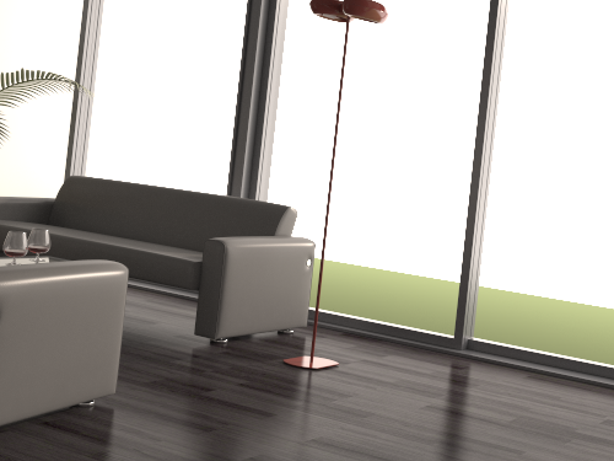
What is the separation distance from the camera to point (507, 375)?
18.4ft

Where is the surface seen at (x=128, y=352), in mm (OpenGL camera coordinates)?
(-840, -570, -5262)

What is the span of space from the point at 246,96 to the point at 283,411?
296cm

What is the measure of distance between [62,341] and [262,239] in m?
2.10

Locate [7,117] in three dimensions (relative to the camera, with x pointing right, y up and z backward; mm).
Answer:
(-2551, 973, -9441)

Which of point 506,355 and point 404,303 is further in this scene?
point 404,303

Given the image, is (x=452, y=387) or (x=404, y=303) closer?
(x=452, y=387)

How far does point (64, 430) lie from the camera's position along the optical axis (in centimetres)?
383

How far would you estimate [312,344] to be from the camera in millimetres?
5389

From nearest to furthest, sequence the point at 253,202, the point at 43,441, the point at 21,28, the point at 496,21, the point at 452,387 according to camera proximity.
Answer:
1. the point at 43,441
2. the point at 452,387
3. the point at 496,21
4. the point at 253,202
5. the point at 21,28

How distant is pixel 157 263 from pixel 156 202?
1033 mm

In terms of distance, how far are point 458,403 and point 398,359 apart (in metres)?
0.94

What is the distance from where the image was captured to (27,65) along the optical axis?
9525 millimetres

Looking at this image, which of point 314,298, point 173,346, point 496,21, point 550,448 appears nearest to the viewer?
point 550,448

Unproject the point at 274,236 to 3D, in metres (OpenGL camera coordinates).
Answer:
(-0.18, -0.03, -6.04)

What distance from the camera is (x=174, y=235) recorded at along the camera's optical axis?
21.5 ft

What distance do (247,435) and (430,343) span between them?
2411 mm

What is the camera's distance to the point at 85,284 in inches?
157

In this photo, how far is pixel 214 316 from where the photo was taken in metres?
5.62

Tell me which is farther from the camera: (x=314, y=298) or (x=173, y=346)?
(x=314, y=298)

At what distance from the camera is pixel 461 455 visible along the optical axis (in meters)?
3.98

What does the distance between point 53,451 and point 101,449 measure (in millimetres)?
155

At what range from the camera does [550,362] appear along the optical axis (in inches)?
231
